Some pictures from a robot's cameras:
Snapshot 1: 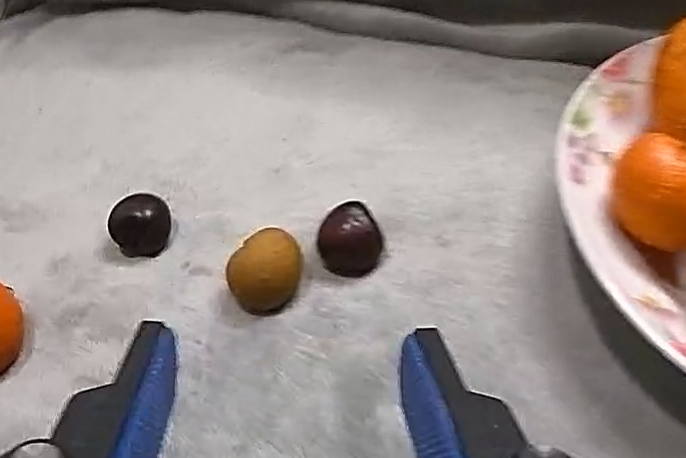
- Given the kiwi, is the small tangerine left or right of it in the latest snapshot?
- right
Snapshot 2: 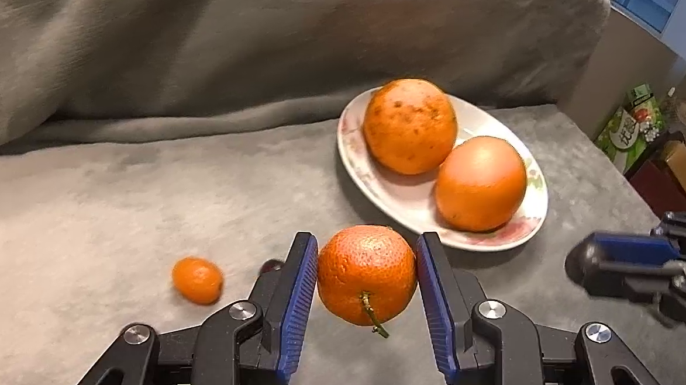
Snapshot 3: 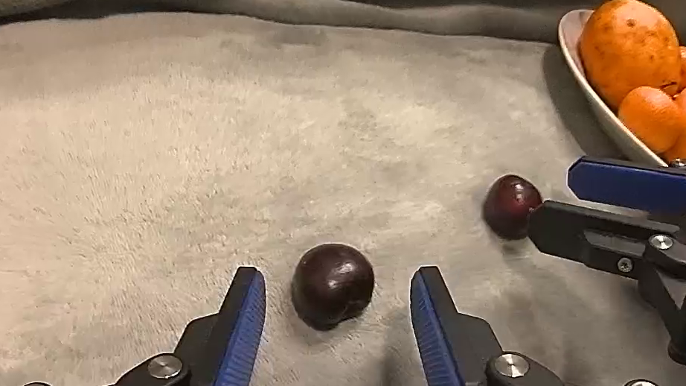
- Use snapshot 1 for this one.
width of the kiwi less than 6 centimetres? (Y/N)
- Y
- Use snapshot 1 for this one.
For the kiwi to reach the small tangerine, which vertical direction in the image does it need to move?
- up
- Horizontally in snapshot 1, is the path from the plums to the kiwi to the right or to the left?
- right
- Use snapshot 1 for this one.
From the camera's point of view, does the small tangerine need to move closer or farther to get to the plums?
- farther
